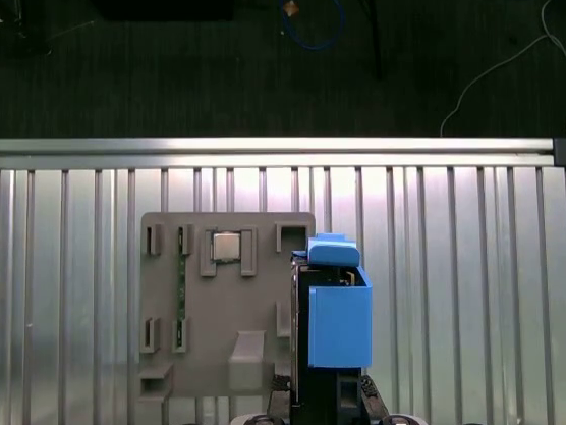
Guess how far the slatted table at (462, 279) is from the lens. No need to be exact. Say it as you would aloud.
=> forty-nine centimetres
From the camera, how far is the disk at (337, 324)? No need to be exact. Say it as you would aloud.
=> twelve centimetres
Ranking point (402, 61) and the grey fixture plate at (229, 310) by distance from the camera, which comes out farther?
=> point (402, 61)
Tell me how far into the scene point (393, 160) sits, measured from the camera. No need to be exact. Say it as you would aloud.
=> fifty centimetres
Tell me the distance between the camera and point (42, 13). No need to be exact. Say it as you would aloud.
=> one hundred thirty-four centimetres
Pick the nearer of point (459, 387) and point (216, 25).
=> point (459, 387)
